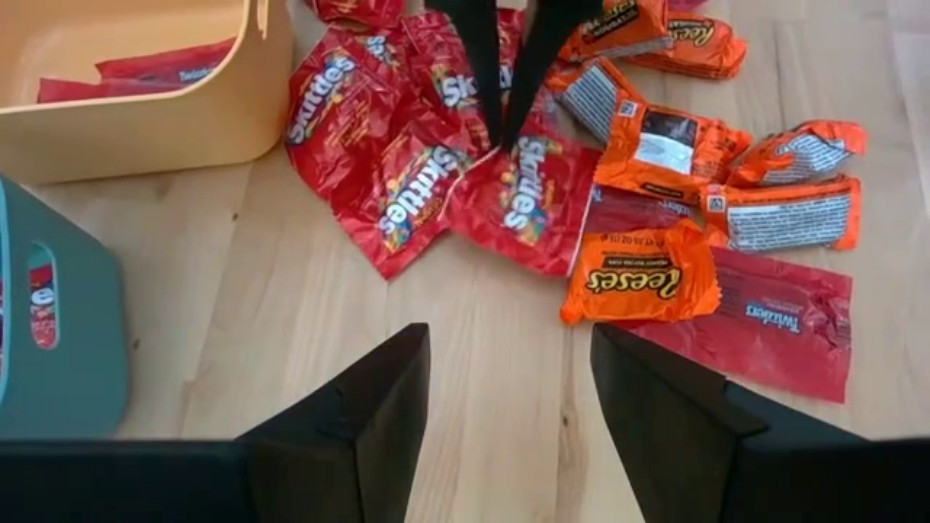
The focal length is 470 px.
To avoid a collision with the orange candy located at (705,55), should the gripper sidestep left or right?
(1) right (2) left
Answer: 2
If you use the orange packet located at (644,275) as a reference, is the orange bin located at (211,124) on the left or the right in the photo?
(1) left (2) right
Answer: 1
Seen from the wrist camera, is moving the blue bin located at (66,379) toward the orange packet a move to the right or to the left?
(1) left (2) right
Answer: 2
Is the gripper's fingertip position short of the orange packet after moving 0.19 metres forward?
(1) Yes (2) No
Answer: 2
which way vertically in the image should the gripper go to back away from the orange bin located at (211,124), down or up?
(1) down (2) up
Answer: 1
